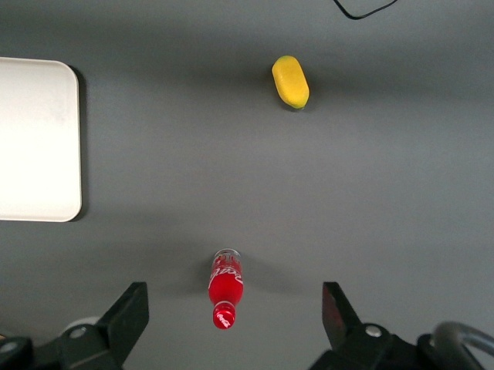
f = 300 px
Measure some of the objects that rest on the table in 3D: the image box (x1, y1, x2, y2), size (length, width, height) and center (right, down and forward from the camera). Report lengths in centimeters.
red soda bottle: [208, 249, 243, 330], [4.4, 4.3, 18.2], [-3.1, 13.9, 44.9] cm

